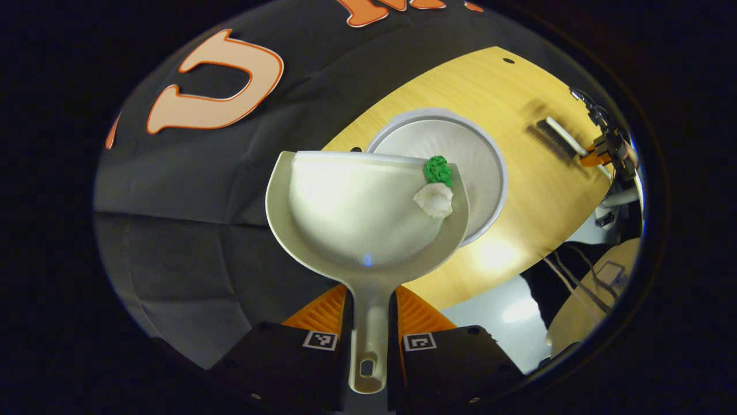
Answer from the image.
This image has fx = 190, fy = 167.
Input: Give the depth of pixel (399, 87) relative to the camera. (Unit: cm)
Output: 55.8
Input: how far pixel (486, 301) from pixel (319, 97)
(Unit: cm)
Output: 86.6
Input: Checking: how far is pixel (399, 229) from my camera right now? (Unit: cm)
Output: 16.8
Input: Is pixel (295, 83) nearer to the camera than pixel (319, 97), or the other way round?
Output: pixel (295, 83)
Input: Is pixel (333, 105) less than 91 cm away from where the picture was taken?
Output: Yep
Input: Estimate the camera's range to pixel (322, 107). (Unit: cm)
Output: 44.8
